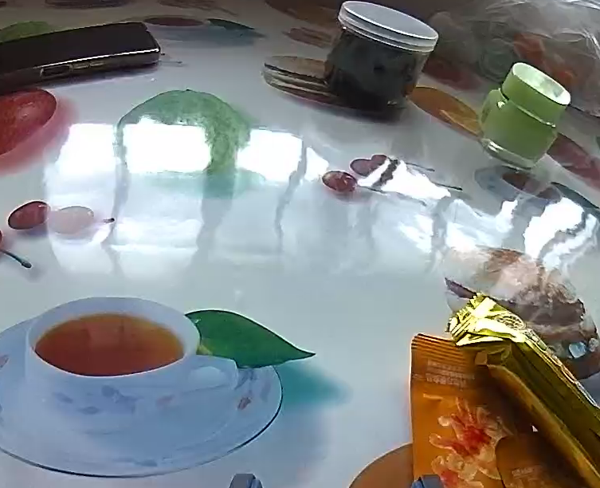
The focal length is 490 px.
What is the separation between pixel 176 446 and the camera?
13.5cm

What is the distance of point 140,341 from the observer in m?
0.159

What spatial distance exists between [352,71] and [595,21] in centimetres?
29.9

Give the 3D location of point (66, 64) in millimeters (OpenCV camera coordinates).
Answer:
(-150, -124, 281)

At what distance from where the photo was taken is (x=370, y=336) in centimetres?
18.3

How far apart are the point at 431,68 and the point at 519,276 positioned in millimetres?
274

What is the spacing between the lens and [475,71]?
483mm

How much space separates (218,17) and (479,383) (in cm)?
38.7

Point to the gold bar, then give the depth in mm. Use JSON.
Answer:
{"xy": [562, 424], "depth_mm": 144}

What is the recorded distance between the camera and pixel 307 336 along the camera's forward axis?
0.177 metres

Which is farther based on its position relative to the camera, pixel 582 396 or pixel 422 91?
pixel 422 91

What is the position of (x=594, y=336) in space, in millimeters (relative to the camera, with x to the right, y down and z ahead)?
(153, 41, 220)

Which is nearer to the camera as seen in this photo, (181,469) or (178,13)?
(181,469)

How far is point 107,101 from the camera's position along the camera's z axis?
267 mm

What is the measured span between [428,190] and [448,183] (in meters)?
0.021

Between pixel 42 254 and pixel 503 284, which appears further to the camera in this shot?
pixel 503 284

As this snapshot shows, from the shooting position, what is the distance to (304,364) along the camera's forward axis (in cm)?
16.8

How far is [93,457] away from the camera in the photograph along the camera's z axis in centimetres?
12.6
